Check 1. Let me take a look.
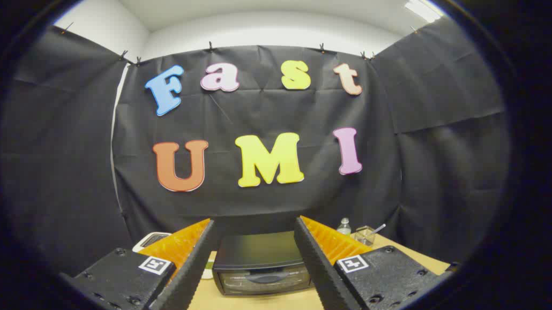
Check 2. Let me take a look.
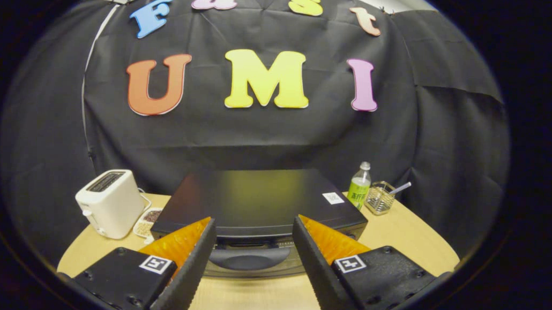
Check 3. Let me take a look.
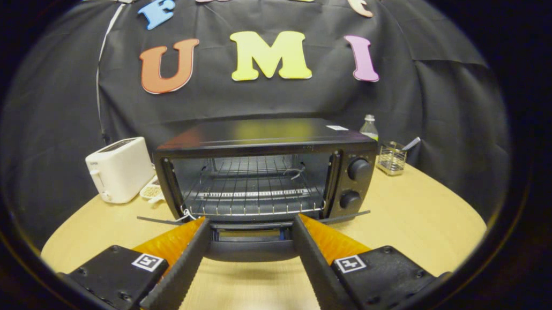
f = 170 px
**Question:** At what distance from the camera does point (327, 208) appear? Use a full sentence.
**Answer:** Seen from the camera, point (327, 208) lies at a depth of 26.3 cm.

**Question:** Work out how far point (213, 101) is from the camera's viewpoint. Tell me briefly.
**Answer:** Along the camera's viewing axis, point (213, 101) is 65.7 cm out.

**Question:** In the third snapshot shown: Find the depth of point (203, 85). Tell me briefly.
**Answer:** The camera is separated from point (203, 85) by 62.7 cm.

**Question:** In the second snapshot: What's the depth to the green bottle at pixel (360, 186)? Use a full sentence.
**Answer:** Seen from the camera, the green bottle at pixel (360, 186) lies at a depth of 45.3 cm.

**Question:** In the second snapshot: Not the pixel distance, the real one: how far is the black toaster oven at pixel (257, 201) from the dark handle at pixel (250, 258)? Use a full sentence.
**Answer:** The real-world distance between the black toaster oven at pixel (257, 201) and the dark handle at pixel (250, 258) is approximately 12.1 cm.

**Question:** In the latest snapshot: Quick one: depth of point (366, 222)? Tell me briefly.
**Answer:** The distance from the camera to point (366, 222) is 29.1 cm.

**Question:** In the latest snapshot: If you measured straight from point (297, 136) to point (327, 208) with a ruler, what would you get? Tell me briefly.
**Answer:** Point (297, 136) and point (327, 208) are 14.2 cm apart.

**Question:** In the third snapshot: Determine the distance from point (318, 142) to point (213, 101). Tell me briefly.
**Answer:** From point (318, 142) to point (213, 101) it is 58.7 cm.

